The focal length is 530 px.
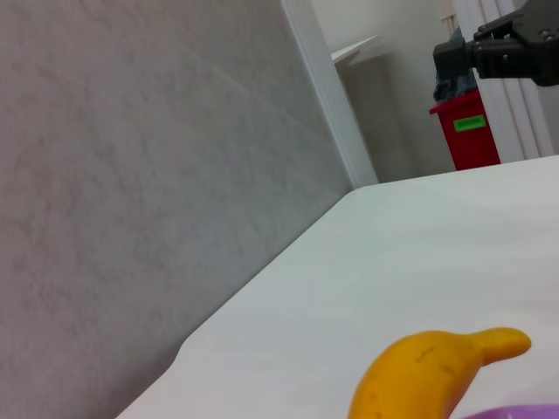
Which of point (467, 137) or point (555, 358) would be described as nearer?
point (555, 358)

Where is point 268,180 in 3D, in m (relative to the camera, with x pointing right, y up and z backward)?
(-0.007, 0.045, -0.747)

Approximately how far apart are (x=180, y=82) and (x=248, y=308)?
0.286m

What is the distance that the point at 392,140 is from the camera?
107.79 inches

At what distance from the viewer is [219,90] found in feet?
2.293

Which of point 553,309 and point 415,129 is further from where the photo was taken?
point 415,129

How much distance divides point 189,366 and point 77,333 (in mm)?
116

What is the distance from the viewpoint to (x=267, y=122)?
0.762m

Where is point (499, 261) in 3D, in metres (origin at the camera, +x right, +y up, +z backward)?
(0.208, -0.046, -0.496)

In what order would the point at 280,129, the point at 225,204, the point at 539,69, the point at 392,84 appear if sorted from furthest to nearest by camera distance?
the point at 392,84 → the point at 280,129 → the point at 225,204 → the point at 539,69

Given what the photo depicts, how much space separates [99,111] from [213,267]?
224 mm

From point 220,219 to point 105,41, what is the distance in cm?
24.4

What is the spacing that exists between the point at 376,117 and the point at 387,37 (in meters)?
0.400

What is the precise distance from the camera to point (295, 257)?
70.6 cm

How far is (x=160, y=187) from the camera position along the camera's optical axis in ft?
2.002

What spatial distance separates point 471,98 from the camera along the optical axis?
5.400 ft

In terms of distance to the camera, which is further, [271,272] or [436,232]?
[271,272]

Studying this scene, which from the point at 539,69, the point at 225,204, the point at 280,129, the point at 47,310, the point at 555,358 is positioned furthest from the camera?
the point at 280,129

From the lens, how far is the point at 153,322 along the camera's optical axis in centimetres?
57.4

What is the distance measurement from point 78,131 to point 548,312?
457 mm

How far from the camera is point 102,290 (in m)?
0.536

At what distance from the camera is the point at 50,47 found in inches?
21.06

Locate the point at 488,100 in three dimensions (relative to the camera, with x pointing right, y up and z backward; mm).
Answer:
(623, 322, -1556)
